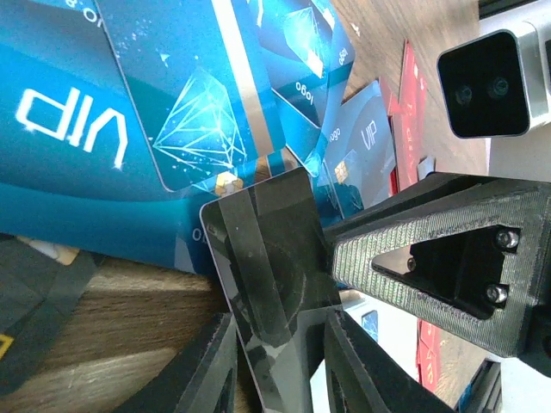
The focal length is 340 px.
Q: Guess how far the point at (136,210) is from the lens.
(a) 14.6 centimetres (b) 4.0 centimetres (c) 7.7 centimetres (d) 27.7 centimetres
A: c
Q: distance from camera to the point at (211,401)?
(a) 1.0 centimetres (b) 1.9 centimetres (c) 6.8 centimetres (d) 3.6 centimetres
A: c
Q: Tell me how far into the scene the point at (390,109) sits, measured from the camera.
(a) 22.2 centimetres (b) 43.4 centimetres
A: a
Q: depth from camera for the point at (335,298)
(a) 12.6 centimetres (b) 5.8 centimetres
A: a
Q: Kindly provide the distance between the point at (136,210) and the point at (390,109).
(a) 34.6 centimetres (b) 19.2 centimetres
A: b
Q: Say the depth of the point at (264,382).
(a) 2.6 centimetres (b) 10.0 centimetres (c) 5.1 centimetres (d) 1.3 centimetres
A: b
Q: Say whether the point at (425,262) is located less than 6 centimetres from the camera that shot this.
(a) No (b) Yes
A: a
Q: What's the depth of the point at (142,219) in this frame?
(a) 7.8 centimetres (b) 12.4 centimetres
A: a
